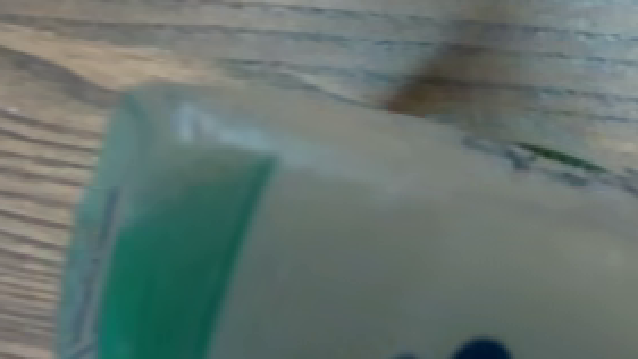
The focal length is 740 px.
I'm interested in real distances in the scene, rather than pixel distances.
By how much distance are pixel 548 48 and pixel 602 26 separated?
0.014 meters

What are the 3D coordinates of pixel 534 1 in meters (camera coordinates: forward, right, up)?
(0.164, 0.050, 0.041)

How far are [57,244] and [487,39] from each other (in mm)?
120

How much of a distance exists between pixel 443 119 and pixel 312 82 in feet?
0.107

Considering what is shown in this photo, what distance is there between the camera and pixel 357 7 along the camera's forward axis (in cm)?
17.4

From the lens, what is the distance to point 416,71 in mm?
174

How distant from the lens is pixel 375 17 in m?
0.174

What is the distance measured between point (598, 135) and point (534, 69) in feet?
0.072

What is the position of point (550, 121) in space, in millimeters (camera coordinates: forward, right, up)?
(169, 55, 14)

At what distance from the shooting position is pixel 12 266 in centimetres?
20.8

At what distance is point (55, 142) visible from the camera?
19.8cm

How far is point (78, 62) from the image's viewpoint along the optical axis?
0.192 meters

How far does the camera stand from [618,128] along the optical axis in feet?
0.543

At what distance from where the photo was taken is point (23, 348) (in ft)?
0.698

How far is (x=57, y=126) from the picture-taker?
197 mm

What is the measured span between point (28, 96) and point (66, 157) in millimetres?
17

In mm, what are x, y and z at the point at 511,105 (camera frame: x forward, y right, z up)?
(170, 46, 18)

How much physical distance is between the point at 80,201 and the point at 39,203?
0.012 m
